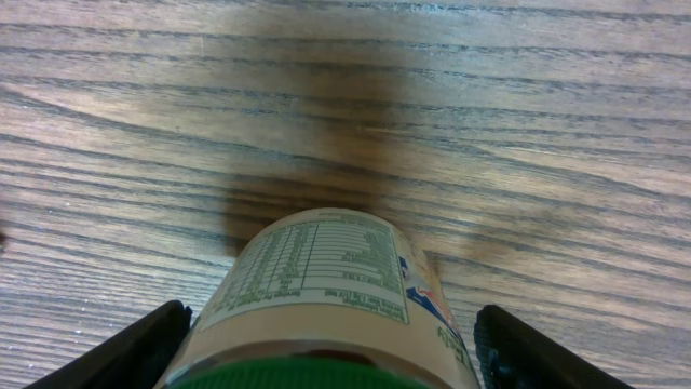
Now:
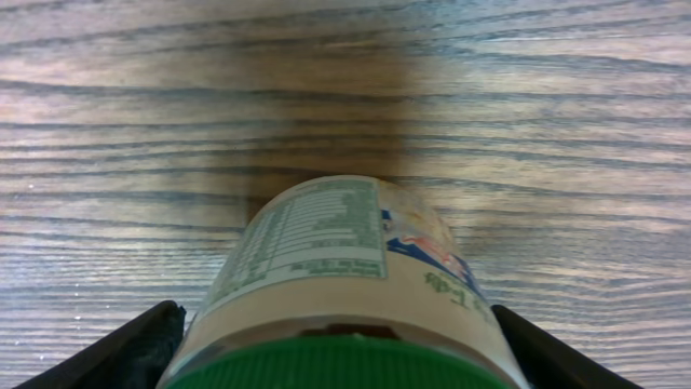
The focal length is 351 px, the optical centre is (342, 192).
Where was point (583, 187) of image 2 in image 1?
[570, 281]
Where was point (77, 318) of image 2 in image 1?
[77, 331]
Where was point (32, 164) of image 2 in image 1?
[75, 185]
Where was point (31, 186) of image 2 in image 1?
[68, 204]
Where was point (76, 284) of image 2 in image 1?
[85, 300]
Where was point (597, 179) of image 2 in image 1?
[583, 277]
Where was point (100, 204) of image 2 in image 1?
[129, 230]
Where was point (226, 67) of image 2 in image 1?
[274, 132]
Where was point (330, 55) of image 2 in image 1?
[369, 137]
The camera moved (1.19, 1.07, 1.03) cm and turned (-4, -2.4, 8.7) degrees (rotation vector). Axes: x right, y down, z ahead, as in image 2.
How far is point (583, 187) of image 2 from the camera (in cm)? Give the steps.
Same point in image 1: (570, 281)
Lens distortion: small
Without the rotation = (570, 281) rotated by (4, 2.4, -8.7) degrees = (598, 221)
Parallax in y = 221 - 187 = 34 px
Pixels from centre = 221 - 192 = 29 px
Depth = (focal length * move down - pixels from centre * move ahead) / parallax = (351 * 1.07 - 29 * 1.03) / 34 = (375.57 - 29.87) / 34 = 345.7 / 34 = 10.2 cm
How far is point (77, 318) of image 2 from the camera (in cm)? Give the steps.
Same point in image 1: (77, 331)
Lens distortion: small
Without the rotation = (77, 331) rotated by (4, 2.4, -8.7) degrees = (127, 335)
Parallax in x = 127 - 77 = 50 px
Pixels from centre = 127 - 342 = -215 px
Depth = (focal length * move right - pixels from centre * move ahead) / parallax = (351 * 1.19 - (-215) * 1.03) / 50 = (417.69 - (-221.45)) / 50 = 639.14 / 50 = 12.8 cm
